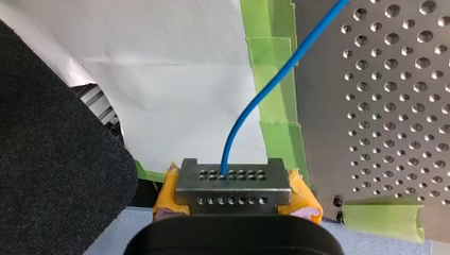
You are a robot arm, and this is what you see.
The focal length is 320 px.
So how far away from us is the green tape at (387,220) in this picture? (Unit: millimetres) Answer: 336 mm
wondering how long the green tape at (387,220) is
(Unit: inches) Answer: 3.0 in
